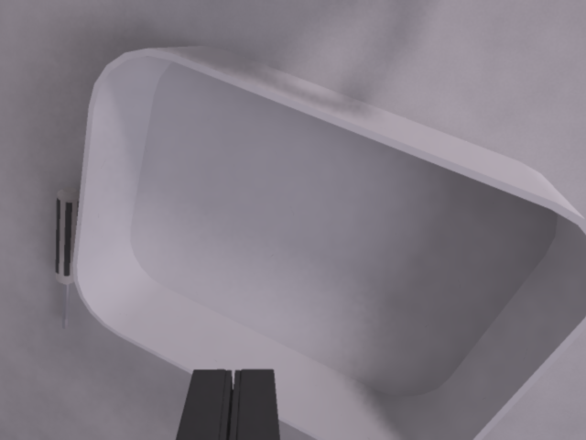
Q1. In terms of distance to the camera, which is greater: the screwdriver at [66, 243] or pixel [133, 27]? Tell me briefly.
A1. The screwdriver at [66, 243].

Q2. What's the depth of the bin at [324, 247] in this frame? [centimetres] Tell me briefly.
A2. About 22 cm.

Q3. What distance separates pixel [568, 401] from the camera? [centimetres] Tell me briefly.
A3. It's 23 cm away.

Q4. Quick one: pixel [72, 438] nearer the lens than pixel [124, 189]?
A4. no

